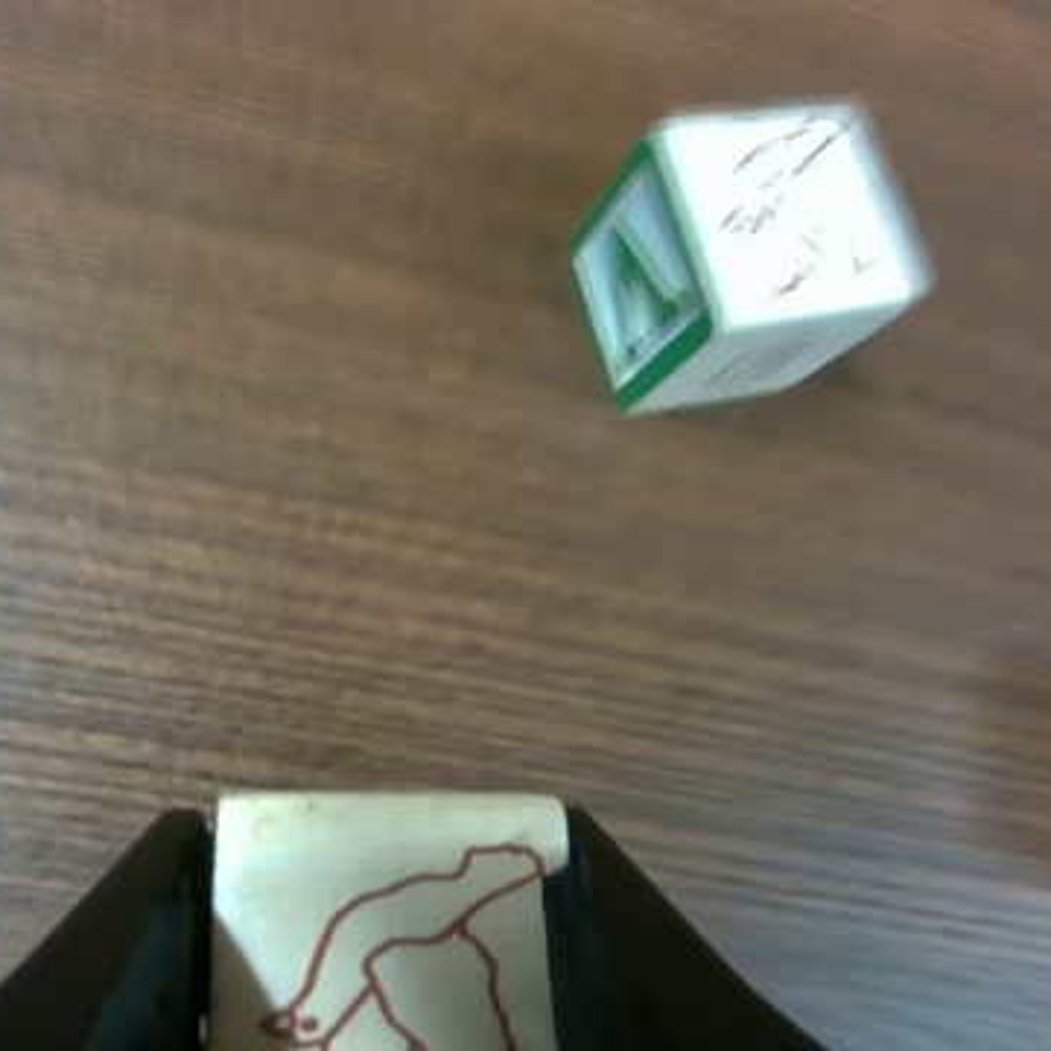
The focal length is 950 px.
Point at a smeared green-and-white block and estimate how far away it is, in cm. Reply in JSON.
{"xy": [748, 261], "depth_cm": 11.8}
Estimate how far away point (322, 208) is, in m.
0.143
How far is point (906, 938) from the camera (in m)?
0.129
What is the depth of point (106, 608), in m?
0.120
